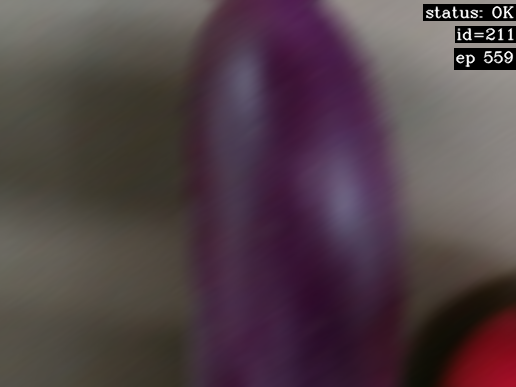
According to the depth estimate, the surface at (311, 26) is 12 cm from the camera.
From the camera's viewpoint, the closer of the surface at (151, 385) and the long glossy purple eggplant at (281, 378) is the long glossy purple eggplant at (281, 378).
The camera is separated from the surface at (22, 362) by 17 cm.
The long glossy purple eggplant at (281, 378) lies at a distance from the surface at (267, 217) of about 3 cm.
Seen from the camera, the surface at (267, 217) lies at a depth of 12 cm.
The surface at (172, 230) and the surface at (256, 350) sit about 5 cm from each other.
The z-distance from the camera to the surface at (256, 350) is 13 cm.
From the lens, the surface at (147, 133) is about 16 cm away.
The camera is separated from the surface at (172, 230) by 16 cm.
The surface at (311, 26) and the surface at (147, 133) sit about 5 cm from each other.
